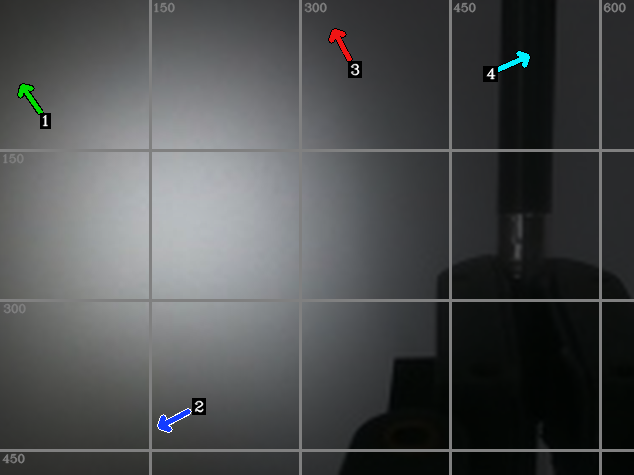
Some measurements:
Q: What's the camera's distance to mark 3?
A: Somewhere near 26.6 cm.
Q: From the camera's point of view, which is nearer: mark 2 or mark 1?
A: It looks like mark 2 is nearer.
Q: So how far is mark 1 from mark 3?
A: 11.5 cm or so.
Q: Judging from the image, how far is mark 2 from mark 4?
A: Best guess: 16.8 cm.
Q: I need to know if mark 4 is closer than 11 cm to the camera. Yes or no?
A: Yes.
